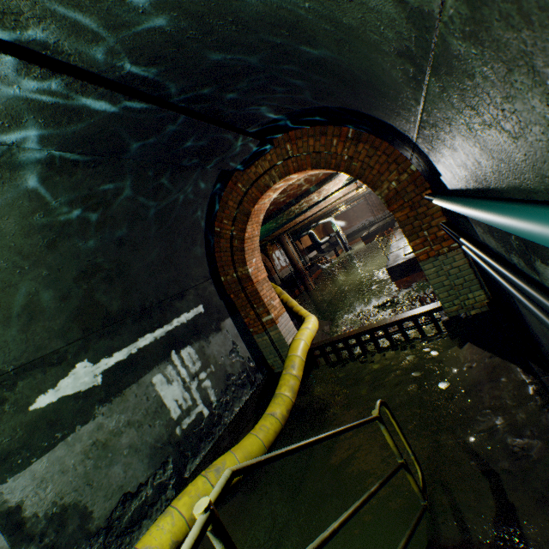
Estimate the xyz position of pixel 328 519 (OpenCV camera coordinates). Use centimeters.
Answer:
(63, 281, 315)

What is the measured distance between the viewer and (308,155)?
16.3 feet

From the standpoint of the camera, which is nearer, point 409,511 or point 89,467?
point 409,511

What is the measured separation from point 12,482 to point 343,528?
3433mm

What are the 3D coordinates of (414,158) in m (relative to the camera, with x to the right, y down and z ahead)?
(1.75, -1.45, 3.42)

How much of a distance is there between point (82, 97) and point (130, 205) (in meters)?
1.86

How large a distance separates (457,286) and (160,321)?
4959 millimetres

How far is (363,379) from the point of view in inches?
214

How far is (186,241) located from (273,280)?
23.3m

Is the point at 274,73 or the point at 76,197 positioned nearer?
the point at 274,73

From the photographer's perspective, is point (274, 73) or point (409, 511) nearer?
point (274, 73)

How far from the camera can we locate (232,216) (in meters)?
5.82

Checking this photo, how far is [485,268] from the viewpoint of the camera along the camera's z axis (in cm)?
212

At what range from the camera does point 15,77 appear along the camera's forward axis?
5.81 ft

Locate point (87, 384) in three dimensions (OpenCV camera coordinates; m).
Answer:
(-2.40, 1.42, 3.54)

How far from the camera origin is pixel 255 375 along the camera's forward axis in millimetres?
6082

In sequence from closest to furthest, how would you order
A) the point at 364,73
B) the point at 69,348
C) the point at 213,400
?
the point at 364,73, the point at 69,348, the point at 213,400

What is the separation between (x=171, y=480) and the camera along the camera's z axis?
3.88 m

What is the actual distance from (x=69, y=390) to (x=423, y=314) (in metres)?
5.62

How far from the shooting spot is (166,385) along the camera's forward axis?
439cm

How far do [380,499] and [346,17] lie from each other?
4.15m

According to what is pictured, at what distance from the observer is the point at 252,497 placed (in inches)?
150

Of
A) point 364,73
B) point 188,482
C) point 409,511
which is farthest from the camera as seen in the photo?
point 188,482
